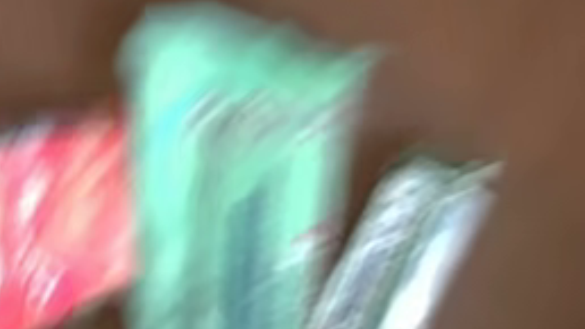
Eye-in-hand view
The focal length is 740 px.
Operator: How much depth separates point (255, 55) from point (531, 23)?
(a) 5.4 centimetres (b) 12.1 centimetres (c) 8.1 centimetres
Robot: (b) 12.1 centimetres
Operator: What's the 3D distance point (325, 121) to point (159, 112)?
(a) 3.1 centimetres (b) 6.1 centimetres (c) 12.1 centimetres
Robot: (b) 6.1 centimetres
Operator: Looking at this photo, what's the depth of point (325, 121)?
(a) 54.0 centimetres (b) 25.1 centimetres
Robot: (b) 25.1 centimetres
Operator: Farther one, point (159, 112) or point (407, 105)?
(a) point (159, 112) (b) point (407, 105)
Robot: (b) point (407, 105)
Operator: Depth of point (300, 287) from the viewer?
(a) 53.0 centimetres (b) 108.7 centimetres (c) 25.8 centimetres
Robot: (c) 25.8 centimetres
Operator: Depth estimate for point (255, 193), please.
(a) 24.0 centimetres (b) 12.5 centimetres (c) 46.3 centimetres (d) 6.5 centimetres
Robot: (a) 24.0 centimetres
